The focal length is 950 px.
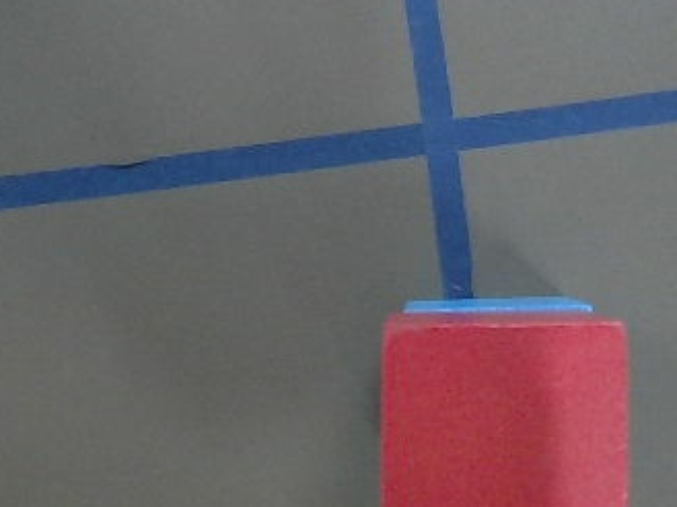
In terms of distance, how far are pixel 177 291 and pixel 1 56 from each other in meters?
0.09

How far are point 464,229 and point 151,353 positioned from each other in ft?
0.34

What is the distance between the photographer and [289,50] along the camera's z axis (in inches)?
11.79

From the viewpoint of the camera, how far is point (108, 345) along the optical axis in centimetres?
30.6

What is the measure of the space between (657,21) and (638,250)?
2.82 inches

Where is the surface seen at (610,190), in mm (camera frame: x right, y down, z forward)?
(84, -19, 289)

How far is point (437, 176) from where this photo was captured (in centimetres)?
29.5

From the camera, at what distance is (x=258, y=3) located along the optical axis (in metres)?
0.30

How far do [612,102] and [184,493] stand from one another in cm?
17.9

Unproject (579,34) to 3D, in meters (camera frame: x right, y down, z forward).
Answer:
(0.075, -0.068, 0.290)

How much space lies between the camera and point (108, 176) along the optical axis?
306mm

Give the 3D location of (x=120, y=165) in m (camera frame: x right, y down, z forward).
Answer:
(-0.067, -0.027, 0.305)

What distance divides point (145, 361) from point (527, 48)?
153mm

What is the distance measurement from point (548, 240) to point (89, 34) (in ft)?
0.51

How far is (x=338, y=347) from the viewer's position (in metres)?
0.30

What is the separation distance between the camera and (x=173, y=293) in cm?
30.4

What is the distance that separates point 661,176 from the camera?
0.944 ft

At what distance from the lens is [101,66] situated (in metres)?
0.30
